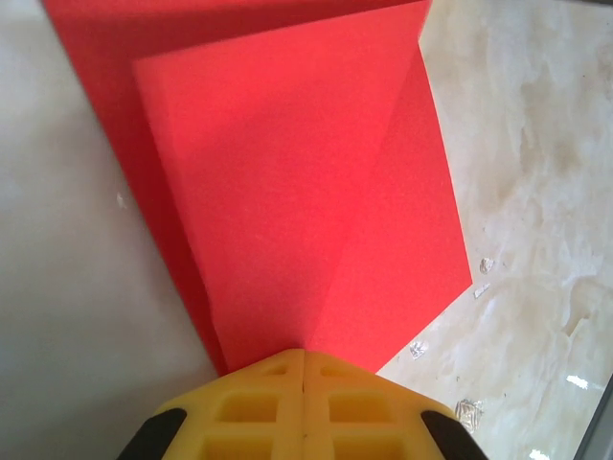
Query: Does point <220, 389> lie beyond 4.1 centimetres of the camera?
Result: Yes
Query: From this vantage point, how far off is point <271, 35>? (Unit: cm) A rough figure will do. Spell it out.
Result: Nine centimetres
Query: i need the depth for point <52, 131>
(Unit: cm) A rough figure will do. Spell it out.
Result: Six centimetres
